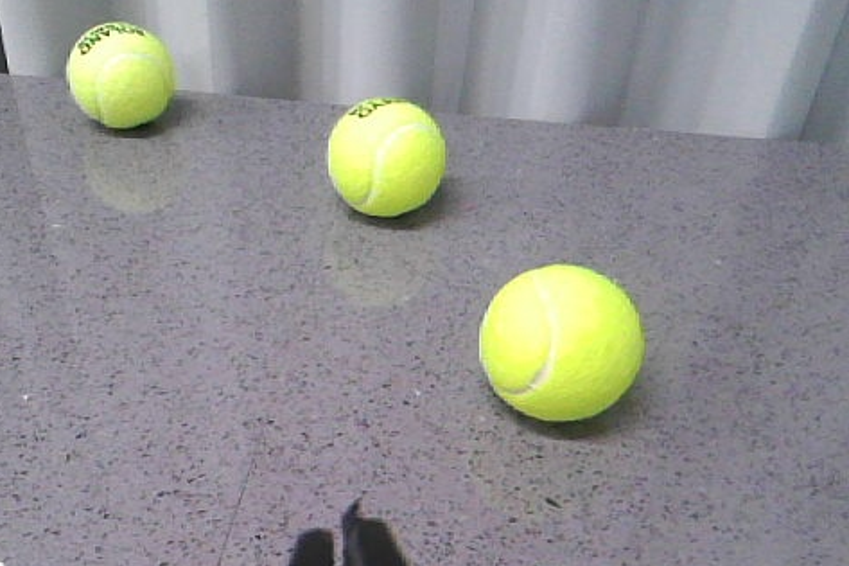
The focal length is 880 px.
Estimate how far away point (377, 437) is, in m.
0.379
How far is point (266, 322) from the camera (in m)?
0.442
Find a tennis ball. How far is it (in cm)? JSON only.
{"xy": [562, 342], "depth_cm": 35.3}
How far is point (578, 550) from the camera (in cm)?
33.5
